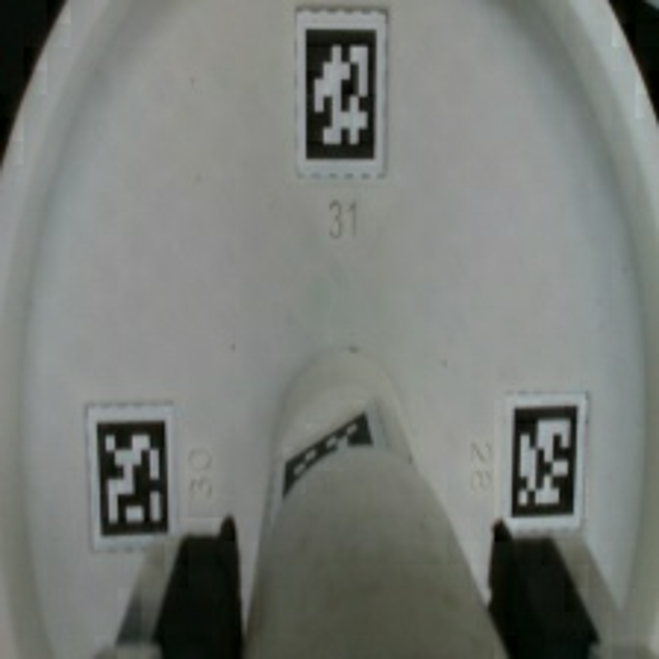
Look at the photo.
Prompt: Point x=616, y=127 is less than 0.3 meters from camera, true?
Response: Yes

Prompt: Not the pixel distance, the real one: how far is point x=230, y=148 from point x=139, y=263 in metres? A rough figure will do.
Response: Approx. 0.03 meters

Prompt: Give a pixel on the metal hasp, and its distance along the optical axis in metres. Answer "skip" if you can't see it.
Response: skip

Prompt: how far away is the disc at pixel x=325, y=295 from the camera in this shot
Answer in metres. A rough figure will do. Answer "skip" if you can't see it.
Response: Approx. 0.14 meters

